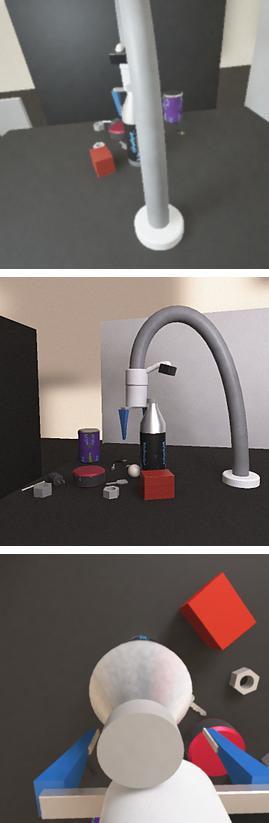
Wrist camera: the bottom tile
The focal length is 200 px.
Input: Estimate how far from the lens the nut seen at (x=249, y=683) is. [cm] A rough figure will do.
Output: 27
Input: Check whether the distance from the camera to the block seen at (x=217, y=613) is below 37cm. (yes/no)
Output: yes
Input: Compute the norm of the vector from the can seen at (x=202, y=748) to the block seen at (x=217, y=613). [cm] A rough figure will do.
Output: 18
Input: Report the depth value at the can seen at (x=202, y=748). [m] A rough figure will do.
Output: 0.27
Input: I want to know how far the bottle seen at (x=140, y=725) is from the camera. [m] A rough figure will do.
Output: 0.06
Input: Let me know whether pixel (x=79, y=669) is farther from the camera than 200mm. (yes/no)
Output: yes
